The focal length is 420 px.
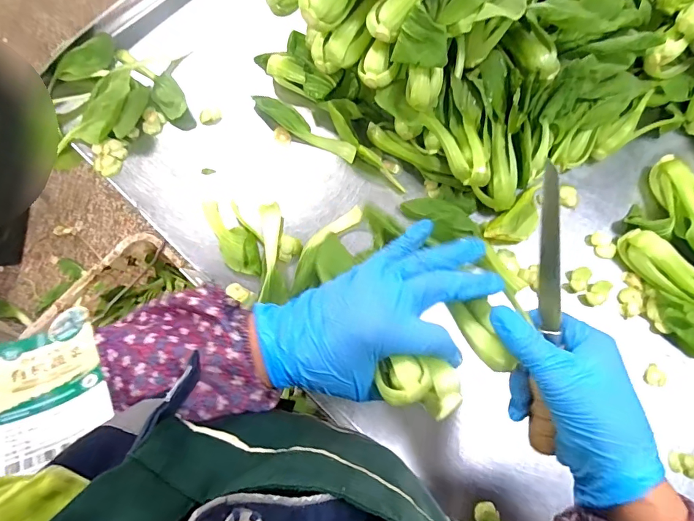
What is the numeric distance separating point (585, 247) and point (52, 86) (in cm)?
72.4

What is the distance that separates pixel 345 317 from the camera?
27.0 centimetres

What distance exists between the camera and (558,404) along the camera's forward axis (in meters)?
0.26

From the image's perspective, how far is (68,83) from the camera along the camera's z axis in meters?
0.57

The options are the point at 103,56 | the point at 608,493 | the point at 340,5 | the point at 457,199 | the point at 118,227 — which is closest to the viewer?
the point at 608,493

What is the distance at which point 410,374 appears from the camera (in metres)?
0.26

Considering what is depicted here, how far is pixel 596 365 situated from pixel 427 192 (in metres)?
0.30

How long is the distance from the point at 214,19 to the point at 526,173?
1.634ft

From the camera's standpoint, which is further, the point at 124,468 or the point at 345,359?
the point at 345,359

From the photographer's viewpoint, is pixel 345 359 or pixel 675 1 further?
pixel 675 1

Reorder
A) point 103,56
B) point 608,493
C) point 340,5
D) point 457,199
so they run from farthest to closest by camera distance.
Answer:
point 103,56 > point 457,199 > point 340,5 > point 608,493

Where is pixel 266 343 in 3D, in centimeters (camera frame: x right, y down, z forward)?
(-5.3, 5.5, 27.6)

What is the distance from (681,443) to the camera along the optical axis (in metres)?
0.44

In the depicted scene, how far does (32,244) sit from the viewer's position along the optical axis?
5.157ft

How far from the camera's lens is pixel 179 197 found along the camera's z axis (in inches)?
20.71

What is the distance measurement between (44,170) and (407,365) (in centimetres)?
186.9

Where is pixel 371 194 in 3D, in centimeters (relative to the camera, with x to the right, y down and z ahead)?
(3.0, -8.1, 51.8)

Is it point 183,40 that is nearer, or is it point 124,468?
point 124,468

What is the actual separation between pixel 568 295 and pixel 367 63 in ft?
1.14

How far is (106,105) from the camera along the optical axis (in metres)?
0.53

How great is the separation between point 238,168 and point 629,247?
47.7 centimetres

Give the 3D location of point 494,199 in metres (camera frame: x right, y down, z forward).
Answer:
(0.170, -0.070, 0.485)

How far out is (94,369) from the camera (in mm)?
261
